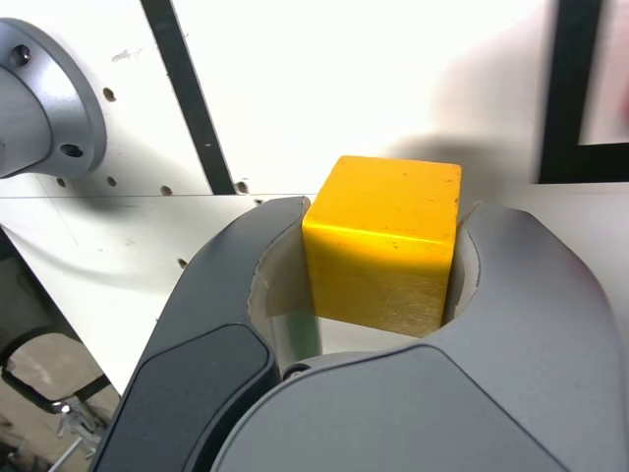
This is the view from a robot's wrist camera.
Estimate the distance from the camera to the yellow cube at pixel column 383, row 245. In mm, please. Just the number. 97
Is the surface at column 472, row 87 out past 300 mm from the camera? Return a boolean. False
Camera-to-surface at column 124, row 132 range, in mm? Just the number. 256
Of the two, the surface at column 206, row 43 and the surface at column 275, row 206, which one is farther back? surface at column 206, row 43
camera to the surface at column 308, row 425 distance pls
In mm, please. Just the number. 54
Does the surface at column 553, row 189 lie farther from the camera than the surface at column 96, row 382? Return a boolean. False
Between the surface at column 124, row 132 and the yellow cube at pixel column 383, row 245, how far is it, in mm? Just the number. 227
